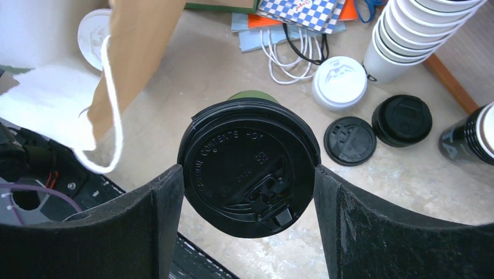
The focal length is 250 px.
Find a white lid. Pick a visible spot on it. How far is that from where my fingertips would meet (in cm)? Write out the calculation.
Where the fingertips would meet: at (248, 169), depth ≈ 15.0 cm
White lid: at (340, 78), depth ≈ 43.0 cm
Forward = object depth - fingertip depth = 43.0 - 15.0 = 28.0 cm
Right of the fingertips ≈ 15.3 cm
Down from the fingertips ≈ -12.7 cm
Straight-line distance = √(forward² + right² + down²) = √(28.0² + 15.3² + (-12.7)²) = 34.3 cm
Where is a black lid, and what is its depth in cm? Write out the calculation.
Position in the image: (350, 142)
Edge pixels: (332, 159), (367, 123)
Span in the image = √((367 - 332)² + (159 - 123)²) = 50 px
Real span ≈ 8.7 cm
Depth = focal length × real span / span in the image = 250 × 8.7 / 50 = 43.5 cm
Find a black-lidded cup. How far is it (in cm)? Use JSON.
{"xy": [467, 139], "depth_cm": 34.3}
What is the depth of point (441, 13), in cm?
25.9
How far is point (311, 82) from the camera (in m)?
0.48
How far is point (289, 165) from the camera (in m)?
0.14
